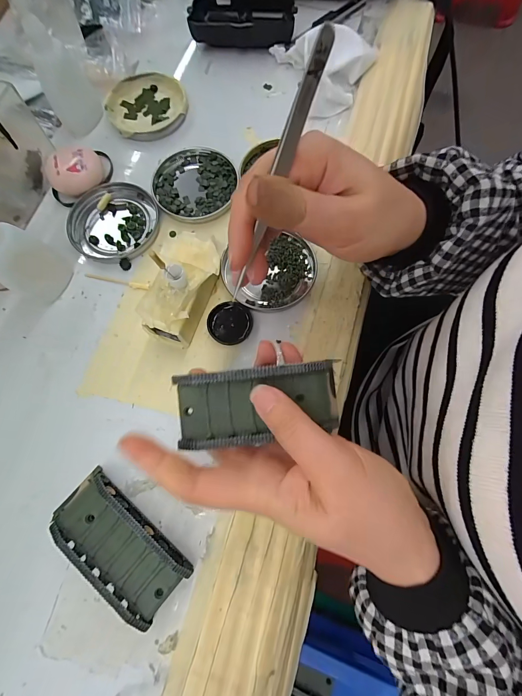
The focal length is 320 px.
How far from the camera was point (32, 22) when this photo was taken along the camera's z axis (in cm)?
25.1

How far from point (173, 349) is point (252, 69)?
324 mm

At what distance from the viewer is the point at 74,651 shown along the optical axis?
8.01 inches

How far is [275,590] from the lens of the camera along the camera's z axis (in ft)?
0.676

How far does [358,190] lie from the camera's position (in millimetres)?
167

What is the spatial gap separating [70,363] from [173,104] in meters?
0.284

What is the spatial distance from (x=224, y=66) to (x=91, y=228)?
237mm

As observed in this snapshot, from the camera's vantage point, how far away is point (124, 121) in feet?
1.068

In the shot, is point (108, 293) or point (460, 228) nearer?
point (460, 228)

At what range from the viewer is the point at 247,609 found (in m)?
0.201

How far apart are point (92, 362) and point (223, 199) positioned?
184mm

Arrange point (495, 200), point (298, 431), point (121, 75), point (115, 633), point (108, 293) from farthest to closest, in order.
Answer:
point (121, 75) → point (108, 293) → point (115, 633) → point (495, 200) → point (298, 431)

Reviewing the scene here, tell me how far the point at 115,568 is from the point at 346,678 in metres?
0.241

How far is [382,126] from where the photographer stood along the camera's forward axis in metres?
0.320

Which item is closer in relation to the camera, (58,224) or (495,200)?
(495,200)

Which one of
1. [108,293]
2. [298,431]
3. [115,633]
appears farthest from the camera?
[108,293]

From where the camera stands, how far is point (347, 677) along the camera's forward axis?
0.929ft

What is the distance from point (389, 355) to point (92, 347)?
32.8 centimetres

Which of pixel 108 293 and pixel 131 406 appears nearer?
pixel 131 406

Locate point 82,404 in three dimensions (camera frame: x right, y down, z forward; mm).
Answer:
(-140, 44, 248)

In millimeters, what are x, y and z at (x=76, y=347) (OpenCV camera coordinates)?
(-151, 0, 260)

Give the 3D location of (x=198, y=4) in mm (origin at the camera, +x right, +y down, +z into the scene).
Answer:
(-67, -368, 341)

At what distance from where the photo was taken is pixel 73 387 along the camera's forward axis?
0.825 ft
